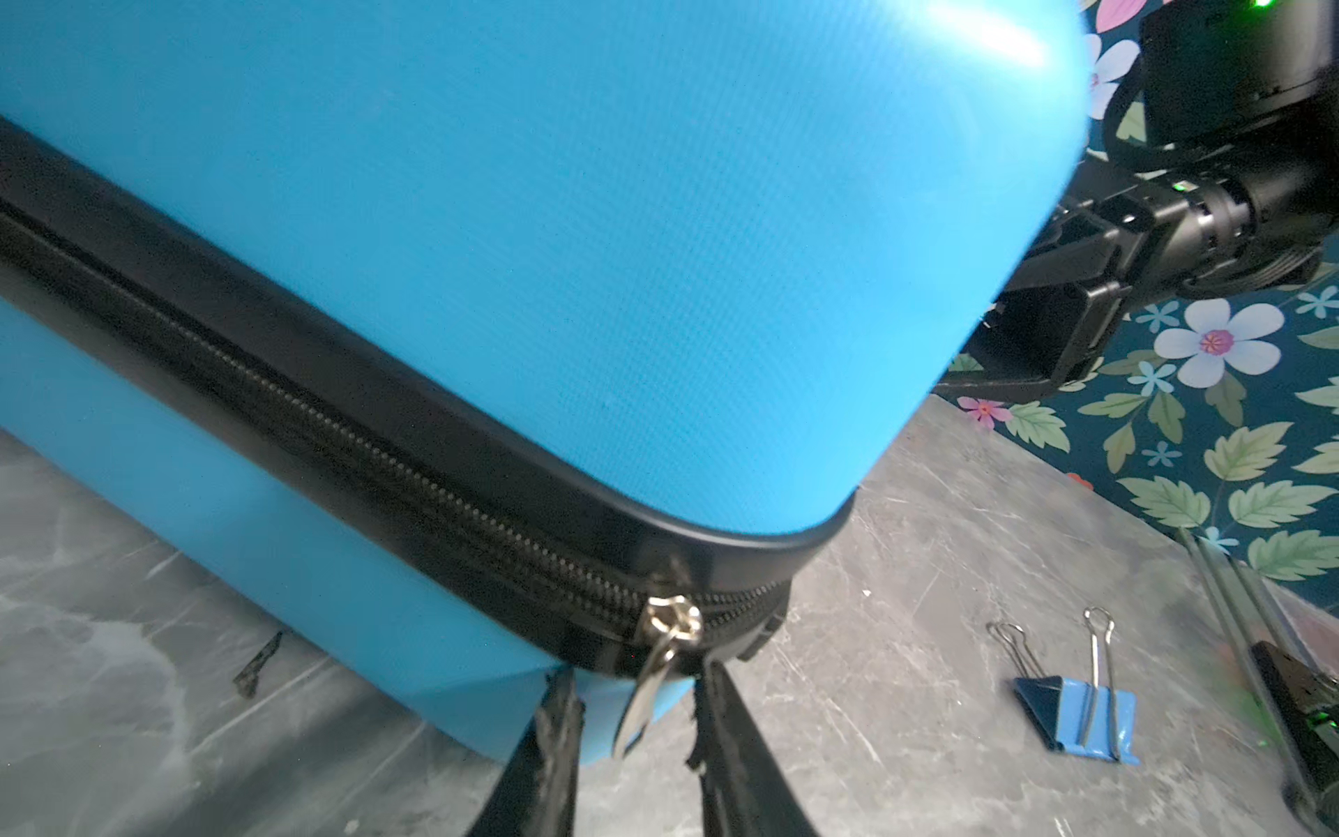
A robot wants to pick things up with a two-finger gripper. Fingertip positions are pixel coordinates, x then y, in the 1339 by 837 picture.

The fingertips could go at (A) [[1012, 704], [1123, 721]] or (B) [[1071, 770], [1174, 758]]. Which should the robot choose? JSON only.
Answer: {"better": "A", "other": "slips"}

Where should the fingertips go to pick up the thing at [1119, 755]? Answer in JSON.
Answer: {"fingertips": [[1016, 717], [1137, 734]]}

